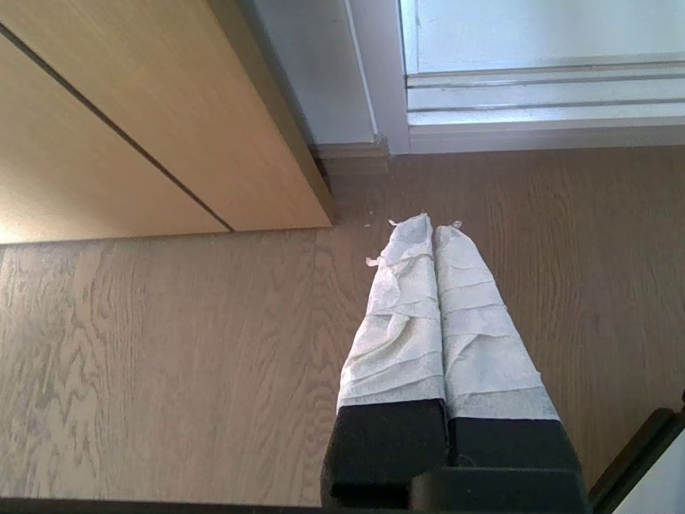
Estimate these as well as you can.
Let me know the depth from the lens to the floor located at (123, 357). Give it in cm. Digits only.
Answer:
79.0
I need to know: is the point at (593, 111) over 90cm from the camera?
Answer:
No.
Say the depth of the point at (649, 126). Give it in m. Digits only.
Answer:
0.707
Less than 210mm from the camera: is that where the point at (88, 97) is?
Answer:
No.
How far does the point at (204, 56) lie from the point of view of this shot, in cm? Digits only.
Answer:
40.3
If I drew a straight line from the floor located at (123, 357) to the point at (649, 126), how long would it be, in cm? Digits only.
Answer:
87.9
